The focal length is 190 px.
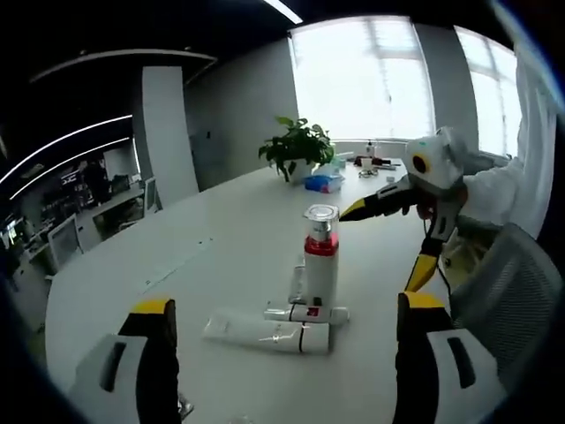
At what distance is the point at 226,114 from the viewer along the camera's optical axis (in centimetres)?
281.5

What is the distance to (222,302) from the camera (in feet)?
0.973

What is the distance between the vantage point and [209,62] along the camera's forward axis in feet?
8.018

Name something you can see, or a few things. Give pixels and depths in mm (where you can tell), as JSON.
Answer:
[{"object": "white table", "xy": [177, 265], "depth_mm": 408}, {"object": "potted plant", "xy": [299, 149], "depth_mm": 881}, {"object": "grey chair", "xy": [511, 299]}, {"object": "white pump bottle", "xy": [321, 265], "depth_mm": 216}, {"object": "blue box", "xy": [321, 184], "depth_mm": 781}]

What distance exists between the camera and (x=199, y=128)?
3.208 m

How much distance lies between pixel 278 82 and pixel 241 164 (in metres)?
1.495

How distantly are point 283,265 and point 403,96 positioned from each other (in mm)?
2443

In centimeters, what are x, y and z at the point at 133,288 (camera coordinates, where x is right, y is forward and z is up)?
(-37.5, 31.7, -19.0)

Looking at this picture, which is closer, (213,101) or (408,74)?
(408,74)

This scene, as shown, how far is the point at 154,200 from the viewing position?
165.3cm

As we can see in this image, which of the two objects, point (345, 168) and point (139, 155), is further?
point (139, 155)

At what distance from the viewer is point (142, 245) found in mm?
519

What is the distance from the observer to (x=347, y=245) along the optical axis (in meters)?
0.420

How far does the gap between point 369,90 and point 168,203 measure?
10.708 feet

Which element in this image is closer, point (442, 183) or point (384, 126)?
point (442, 183)

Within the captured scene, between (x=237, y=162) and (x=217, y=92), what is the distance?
1.426m

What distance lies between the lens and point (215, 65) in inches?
99.45

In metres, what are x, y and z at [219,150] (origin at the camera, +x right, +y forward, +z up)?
(-1.229, 3.177, 1.122)
